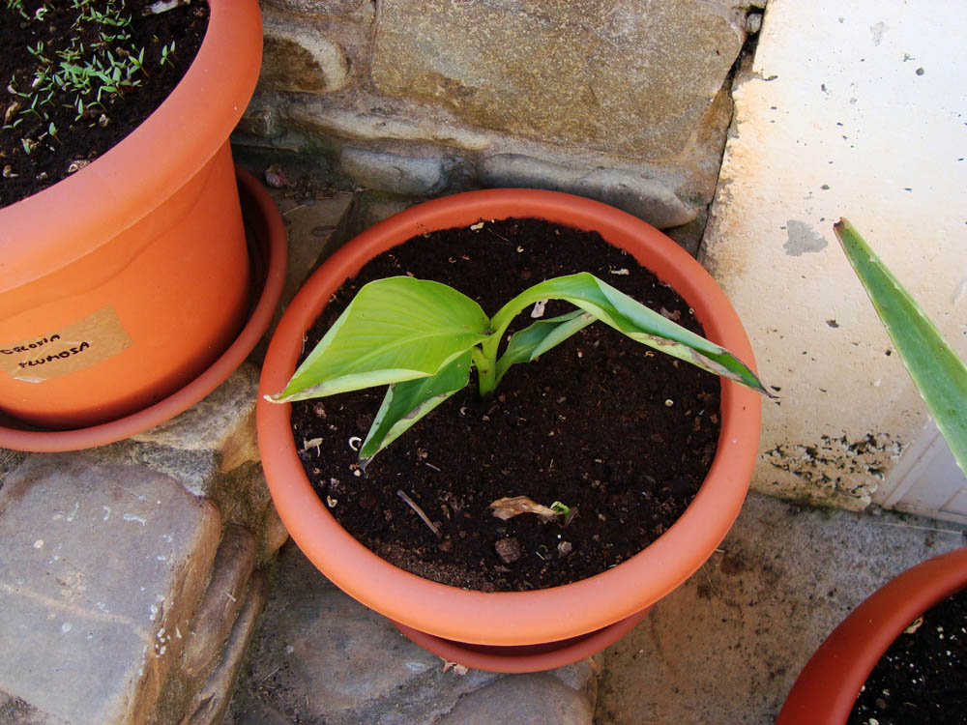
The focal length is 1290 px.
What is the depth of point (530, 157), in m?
0.912
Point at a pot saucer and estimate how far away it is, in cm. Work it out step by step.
Position in the image: (524, 652)
Edge pixels: (406, 636), (644, 617)
Size in the image = √((644 − 406)² + (636 − 617)²) = 239 px
Real size ≈ 16.4 cm
Depth = focal length × real size ÷ size in the image = 1290 × 16.4 ÷ 239 = 88.5 cm
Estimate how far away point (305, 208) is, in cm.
95.4
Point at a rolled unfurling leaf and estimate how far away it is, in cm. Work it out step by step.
Position in the image: (629, 324)
Edge pixels: (524, 291), (770, 393)
Size in the image = √((770 − 524)² + (393 − 291)²) = 266 px
Real size ≈ 13.9 cm
Depth = focal length × real size ÷ size in the image = 1290 × 13.9 ÷ 266 = 67.4 cm
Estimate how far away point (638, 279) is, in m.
0.872
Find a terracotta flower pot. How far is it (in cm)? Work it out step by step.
Position in the image: (528, 611)
Edge pixels: (489, 669), (547, 193)
Size in the image = √((547 − 489)² + (669 − 193)²) = 480 px
Real size ≈ 29.7 cm
Depth = focal length × real size ÷ size in the image = 1290 × 29.7 ÷ 480 = 79.8 cm
